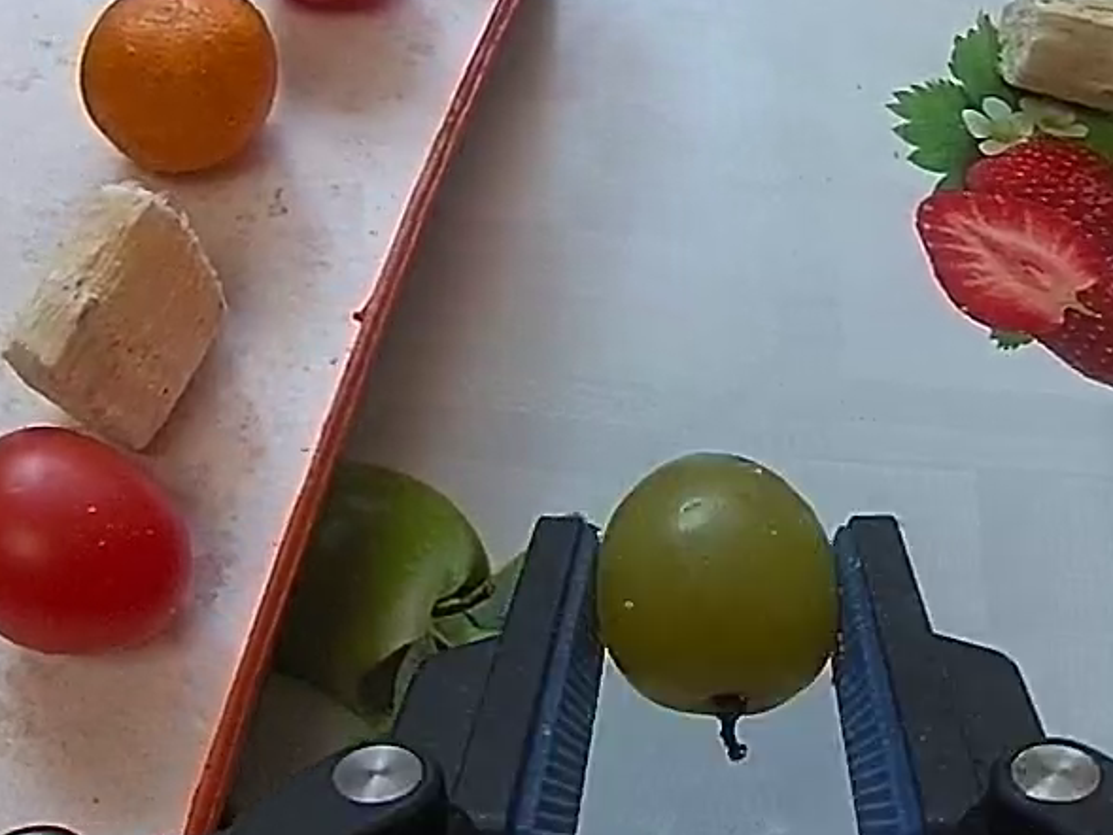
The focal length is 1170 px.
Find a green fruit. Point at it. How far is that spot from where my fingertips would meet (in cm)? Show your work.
Where the fingertips would meet: pixel (707, 554), depth ≈ 13.1 cm
Green fruit: pixel (719, 584), depth ≈ 11.0 cm
Ahead = object depth - fingertip depth = 11.0 - 13.1 = -2.1 cm
Right of the fingertips ≈ 0.1 cm
Down from the fingertips ≈ -0.2 cm
Total distance = √(ahead² + right² + down²) = √((-2.1)² + 0.1² + (-0.2)²) = 2.1 cm
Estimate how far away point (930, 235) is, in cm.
22.3
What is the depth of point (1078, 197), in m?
0.238
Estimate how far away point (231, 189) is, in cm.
19.5
